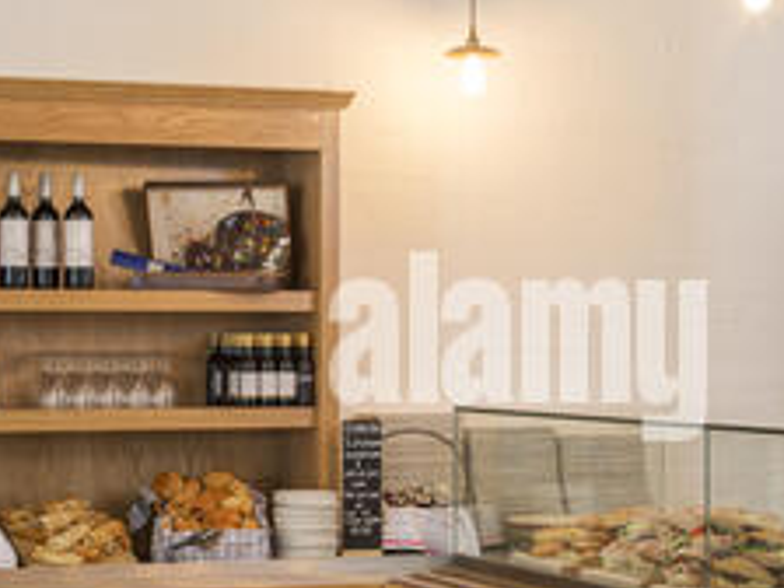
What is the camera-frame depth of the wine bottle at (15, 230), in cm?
512.9
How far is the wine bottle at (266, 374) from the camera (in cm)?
535.9
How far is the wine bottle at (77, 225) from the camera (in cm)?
521.5
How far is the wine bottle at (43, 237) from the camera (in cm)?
519.1
